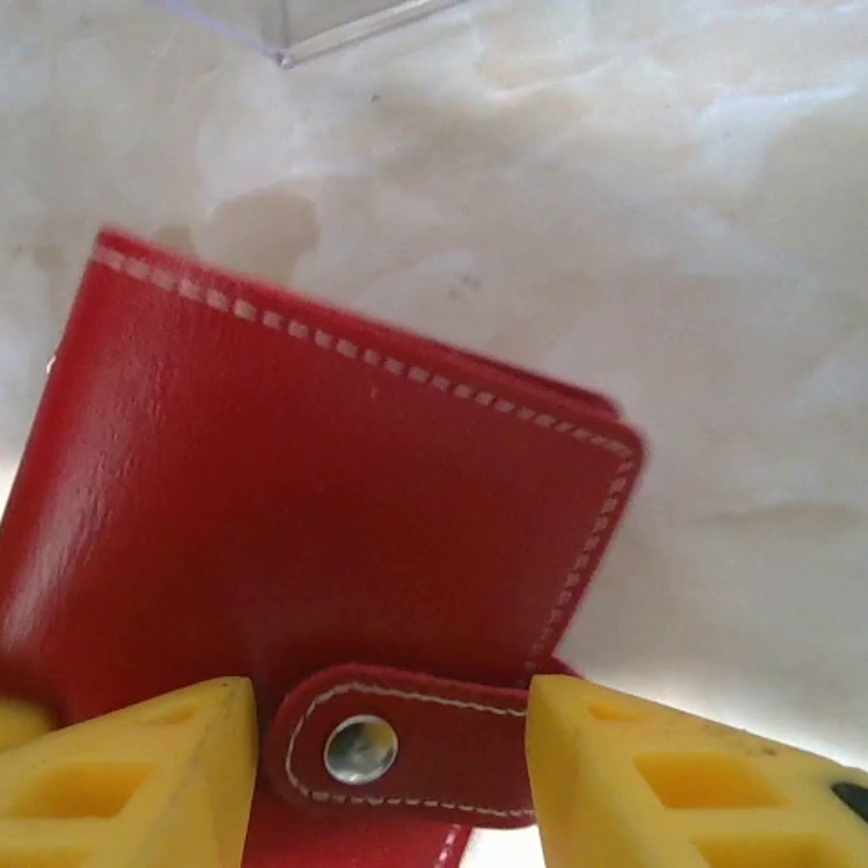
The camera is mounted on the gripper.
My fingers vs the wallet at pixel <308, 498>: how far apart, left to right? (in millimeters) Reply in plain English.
The left-right offset of the wallet at pixel <308, 498> with respect to the end effector is 10 mm left.
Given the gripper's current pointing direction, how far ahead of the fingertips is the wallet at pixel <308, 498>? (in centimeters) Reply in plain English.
Looking down the gripper's axis, the fingertips are behind the wallet at pixel <308, 498> by 0.6 cm.
